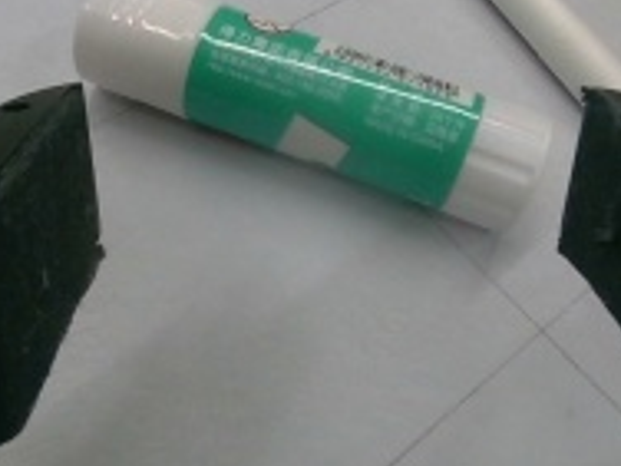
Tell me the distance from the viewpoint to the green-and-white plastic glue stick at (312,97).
5.4 inches
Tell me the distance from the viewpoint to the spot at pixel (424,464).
5.1 inches
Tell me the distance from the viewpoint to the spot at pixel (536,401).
5.4 inches
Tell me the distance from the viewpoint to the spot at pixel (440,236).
6.0 inches
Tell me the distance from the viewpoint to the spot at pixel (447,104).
5.4 inches
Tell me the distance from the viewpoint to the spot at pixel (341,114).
5.4 inches
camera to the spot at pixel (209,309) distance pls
5.4 inches
